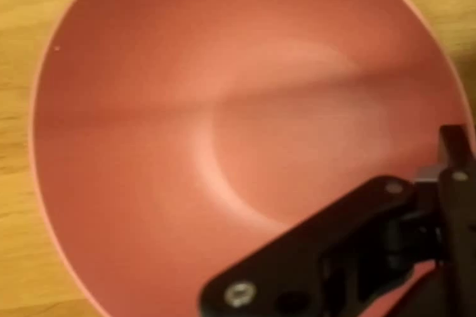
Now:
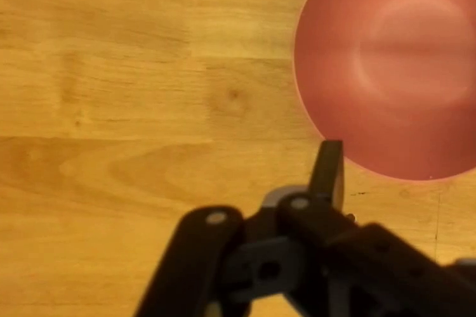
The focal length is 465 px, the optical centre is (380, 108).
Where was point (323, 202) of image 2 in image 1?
on the gripper
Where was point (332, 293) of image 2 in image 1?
on the gripper
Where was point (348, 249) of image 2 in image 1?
on the gripper
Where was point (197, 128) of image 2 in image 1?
hidden
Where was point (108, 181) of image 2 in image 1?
out of view
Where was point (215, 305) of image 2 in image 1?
on the gripper
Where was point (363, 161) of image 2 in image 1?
out of view
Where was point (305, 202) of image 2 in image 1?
on the gripper
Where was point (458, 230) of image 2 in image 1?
out of view
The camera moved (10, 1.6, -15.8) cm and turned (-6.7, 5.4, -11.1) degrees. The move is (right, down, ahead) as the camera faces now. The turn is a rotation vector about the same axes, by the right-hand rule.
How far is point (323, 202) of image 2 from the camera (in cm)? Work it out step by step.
Same point in image 1: it moves with the camera, so can't triangulate
Depth by eye: about 11.6 cm
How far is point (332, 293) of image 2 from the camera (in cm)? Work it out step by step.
Same point in image 1: it moves with the camera, so can't triangulate
Depth by eye: about 9.6 cm
